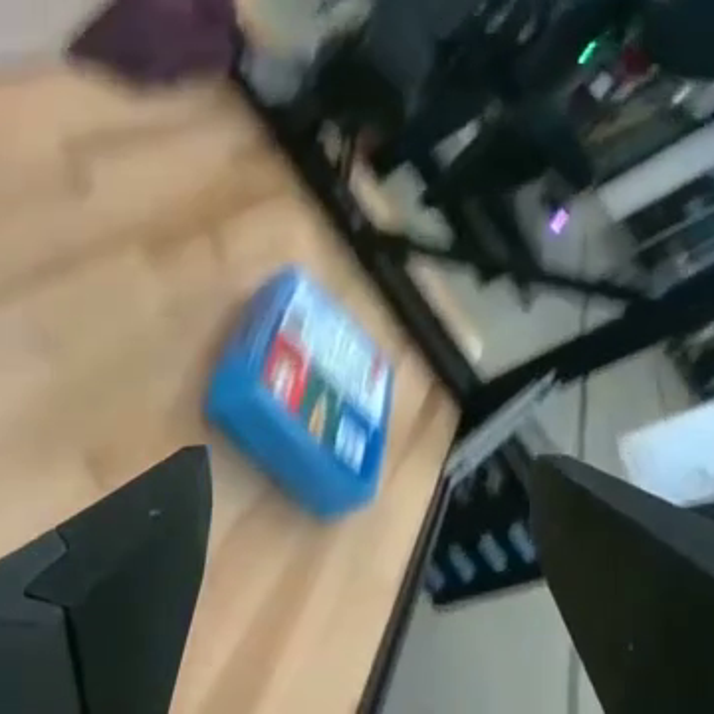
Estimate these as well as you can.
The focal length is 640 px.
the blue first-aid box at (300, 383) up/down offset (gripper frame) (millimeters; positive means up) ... -115
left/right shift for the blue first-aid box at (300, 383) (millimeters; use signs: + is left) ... +20
